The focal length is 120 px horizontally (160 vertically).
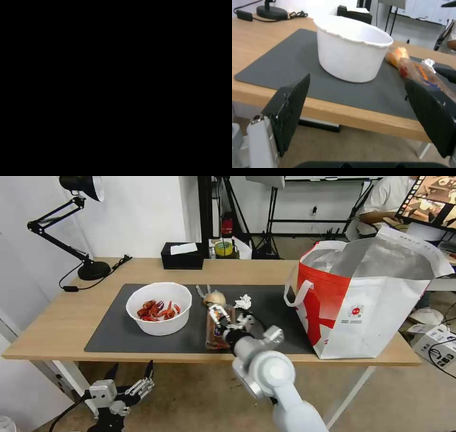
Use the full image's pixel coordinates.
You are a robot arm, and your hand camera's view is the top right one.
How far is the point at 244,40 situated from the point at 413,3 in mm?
2936

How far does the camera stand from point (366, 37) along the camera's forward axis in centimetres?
44.0

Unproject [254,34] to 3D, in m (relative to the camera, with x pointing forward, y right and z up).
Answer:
(0.453, -0.327, 0.136)

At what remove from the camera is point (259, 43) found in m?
0.407

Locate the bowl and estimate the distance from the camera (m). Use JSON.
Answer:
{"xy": [352, 50], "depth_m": 0.289}

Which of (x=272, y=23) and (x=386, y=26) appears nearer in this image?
(x=272, y=23)

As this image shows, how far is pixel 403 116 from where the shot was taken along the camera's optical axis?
0.280 metres

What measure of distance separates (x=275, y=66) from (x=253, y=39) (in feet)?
0.576

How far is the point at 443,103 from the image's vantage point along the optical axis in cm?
8.3

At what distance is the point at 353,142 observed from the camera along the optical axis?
47.56 inches

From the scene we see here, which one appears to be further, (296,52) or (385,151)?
(385,151)

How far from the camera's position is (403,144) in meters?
1.292

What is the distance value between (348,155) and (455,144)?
1.136m

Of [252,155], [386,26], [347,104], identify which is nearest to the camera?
[252,155]

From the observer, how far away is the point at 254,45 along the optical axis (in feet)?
1.279

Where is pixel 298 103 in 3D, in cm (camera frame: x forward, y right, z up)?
(10.4, -3.7, -1.2)

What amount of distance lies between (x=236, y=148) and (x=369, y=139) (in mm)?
1304

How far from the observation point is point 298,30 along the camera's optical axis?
0.565 m
